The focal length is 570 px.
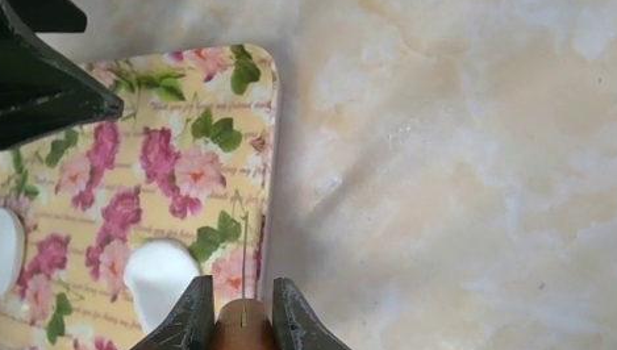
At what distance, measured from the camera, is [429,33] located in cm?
27.5

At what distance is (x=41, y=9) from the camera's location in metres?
0.35

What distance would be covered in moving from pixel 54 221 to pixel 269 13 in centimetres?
20.3

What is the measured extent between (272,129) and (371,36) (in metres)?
0.07

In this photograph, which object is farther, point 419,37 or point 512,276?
point 419,37

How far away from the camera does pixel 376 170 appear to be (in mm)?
277

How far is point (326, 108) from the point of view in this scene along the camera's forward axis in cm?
29.5

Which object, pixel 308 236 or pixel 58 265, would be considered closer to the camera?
pixel 308 236

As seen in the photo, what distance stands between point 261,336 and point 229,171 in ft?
0.69

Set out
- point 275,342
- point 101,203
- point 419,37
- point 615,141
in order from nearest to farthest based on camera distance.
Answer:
point 275,342, point 615,141, point 419,37, point 101,203

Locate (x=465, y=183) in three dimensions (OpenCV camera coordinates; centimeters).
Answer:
(6.8, 0.4, 25.7)

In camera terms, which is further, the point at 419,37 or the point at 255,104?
the point at 255,104

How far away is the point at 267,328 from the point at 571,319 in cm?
16.1

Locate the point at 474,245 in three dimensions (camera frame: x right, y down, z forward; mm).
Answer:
(71, 31, 251)

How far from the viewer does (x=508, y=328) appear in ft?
0.79

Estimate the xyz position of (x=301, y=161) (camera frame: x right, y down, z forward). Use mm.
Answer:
(-4, -7, 297)

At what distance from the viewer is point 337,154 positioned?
11.35 inches

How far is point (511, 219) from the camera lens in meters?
0.25

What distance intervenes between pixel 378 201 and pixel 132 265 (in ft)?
0.50

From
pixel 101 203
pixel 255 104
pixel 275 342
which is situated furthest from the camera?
pixel 101 203

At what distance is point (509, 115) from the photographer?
25.2cm

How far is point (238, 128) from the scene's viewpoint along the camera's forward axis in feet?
1.04

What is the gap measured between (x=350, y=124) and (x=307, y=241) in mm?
63
